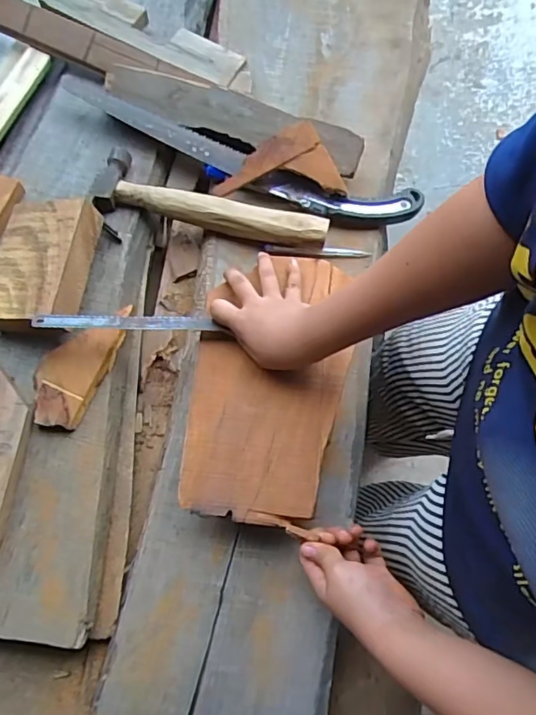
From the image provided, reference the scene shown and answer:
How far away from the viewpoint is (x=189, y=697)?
52.0 centimetres

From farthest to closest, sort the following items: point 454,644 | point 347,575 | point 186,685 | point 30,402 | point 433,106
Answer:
point 433,106 → point 30,402 → point 186,685 → point 347,575 → point 454,644

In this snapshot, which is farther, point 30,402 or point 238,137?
point 238,137

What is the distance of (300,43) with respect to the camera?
80.5 centimetres

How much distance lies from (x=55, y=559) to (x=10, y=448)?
0.124 metres

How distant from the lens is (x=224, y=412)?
547 mm

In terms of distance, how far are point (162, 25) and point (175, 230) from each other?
0.333m

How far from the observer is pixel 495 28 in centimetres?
170.0

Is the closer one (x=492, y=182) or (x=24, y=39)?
(x=492, y=182)

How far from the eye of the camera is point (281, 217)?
65.1cm

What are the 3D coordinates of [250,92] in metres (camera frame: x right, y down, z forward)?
(-0.024, -0.367, 0.739)

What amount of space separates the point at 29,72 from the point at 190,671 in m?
0.771

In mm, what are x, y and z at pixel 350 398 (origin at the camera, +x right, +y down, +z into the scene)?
(97, 48, 626)

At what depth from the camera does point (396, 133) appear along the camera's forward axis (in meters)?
0.762

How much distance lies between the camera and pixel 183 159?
71.6 centimetres

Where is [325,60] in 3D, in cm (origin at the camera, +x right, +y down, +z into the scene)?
(8.6, -44.3, 79.7)

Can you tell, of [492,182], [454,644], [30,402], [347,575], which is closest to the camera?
[492,182]

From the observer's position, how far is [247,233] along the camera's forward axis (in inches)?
26.25

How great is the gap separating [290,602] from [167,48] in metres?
0.733

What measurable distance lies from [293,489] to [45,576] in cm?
26.2

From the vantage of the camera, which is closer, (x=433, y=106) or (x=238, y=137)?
(x=238, y=137)

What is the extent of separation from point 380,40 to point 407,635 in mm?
805

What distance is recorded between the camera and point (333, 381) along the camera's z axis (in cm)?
57.2
